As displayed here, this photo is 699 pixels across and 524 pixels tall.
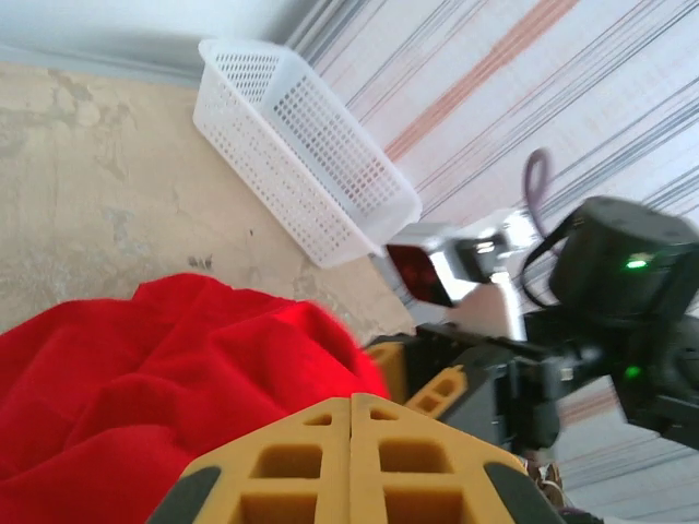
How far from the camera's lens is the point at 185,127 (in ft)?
1.851

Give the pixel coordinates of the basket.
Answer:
[295,152]

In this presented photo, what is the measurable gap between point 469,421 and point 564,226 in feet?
0.448

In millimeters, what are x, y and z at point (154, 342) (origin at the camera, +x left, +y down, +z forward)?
(156, 68, 346)

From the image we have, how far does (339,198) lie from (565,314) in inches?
20.57

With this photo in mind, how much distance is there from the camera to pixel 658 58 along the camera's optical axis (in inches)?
21.41

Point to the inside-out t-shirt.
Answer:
(142, 393)

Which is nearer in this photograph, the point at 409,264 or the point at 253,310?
the point at 409,264

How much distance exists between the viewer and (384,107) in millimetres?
720

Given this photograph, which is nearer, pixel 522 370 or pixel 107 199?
pixel 522 370

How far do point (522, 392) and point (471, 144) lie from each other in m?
0.540

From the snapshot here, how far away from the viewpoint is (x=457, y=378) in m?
0.196

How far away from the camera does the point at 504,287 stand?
8.53 inches

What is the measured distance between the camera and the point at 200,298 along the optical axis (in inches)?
15.49

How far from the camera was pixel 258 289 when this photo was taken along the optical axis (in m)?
0.493

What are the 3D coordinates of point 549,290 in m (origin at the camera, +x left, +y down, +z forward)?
(-0.126, 0.020, 0.261)

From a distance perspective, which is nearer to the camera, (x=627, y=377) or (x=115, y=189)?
(x=627, y=377)

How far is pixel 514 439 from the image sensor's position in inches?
8.13

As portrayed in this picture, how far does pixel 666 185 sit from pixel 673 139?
6.0 centimetres
